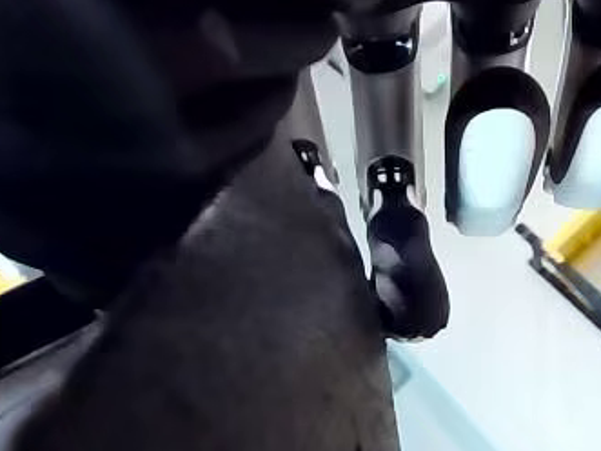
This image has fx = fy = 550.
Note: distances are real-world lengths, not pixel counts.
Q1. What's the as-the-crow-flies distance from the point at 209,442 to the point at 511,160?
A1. around 3.3 in

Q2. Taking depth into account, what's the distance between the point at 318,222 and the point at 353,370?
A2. around 0.9 in

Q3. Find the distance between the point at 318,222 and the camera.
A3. around 3.2 in

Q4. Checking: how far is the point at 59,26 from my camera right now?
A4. around 1.9 in

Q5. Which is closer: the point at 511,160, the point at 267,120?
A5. the point at 267,120

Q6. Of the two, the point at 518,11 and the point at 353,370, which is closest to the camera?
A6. the point at 353,370

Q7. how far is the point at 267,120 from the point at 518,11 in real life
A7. around 2.4 in

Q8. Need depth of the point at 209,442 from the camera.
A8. around 1.9 in

